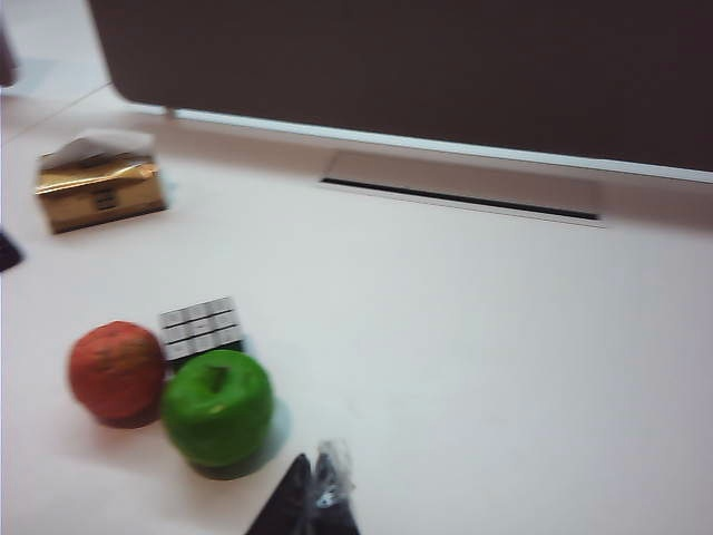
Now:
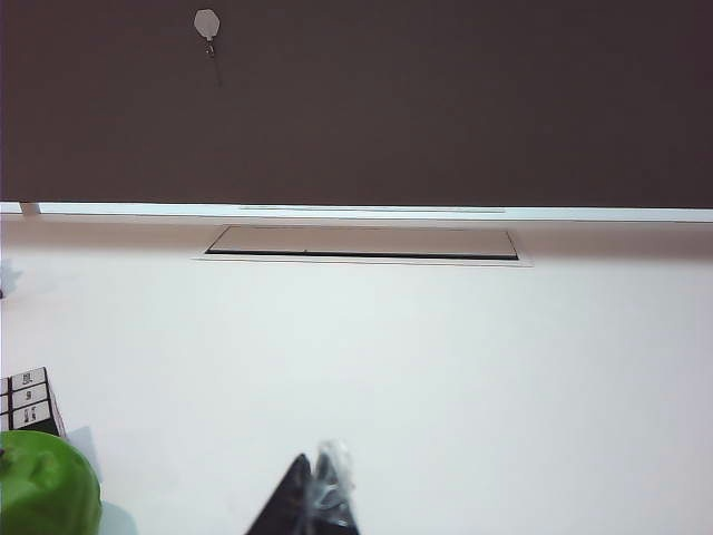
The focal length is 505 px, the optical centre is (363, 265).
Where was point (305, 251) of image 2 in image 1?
[405, 187]
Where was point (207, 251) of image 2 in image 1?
[324, 179]
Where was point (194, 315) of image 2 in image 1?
[315, 246]
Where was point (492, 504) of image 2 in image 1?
[530, 437]
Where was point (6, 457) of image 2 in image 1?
[227, 372]
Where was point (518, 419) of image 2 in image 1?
[563, 376]
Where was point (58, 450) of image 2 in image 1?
[254, 368]
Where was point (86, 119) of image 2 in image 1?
[221, 41]
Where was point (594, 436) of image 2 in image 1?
[619, 399]
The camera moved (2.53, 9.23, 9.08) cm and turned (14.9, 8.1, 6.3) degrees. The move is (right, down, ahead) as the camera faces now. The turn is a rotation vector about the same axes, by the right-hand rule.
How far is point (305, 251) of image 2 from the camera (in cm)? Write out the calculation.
In image 1: (405, 187)
Lens distortion: small
With the camera's turn undone = (405, 187) rotated by (-14.9, -8.1, -6.3) degrees = (332, 319)
Disparity in y = 319 - 251 = 68 px
Pixels from centre = 319 - 265 = 54 px
Depth = (focal length · move down - pixels from centre · move ahead) / disparity = (505 · 9.23 - 54 · 9.08) / 68 = (4661.15 - 490.32) / 68 = 4170.83 / 68 = 61.3 cm
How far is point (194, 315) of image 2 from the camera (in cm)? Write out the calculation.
In image 1: (315, 246)
Lens distortion: small
With the camera's turn undone = (315, 246) rotated by (-14.9, -8.1, -6.3) degrees = (245, 390)
Disparity in y = 390 - 315 = 75 px
Pixels from centre = 390 - 265 = 125 px
Depth = (focal length · move down - pixels from centre · move ahead) / disparity = (505 · 9.23 - 125 · 9.08) / 75 = (4661.15 - 1135) / 75 = 3526.15 / 75 = 47.0 cm
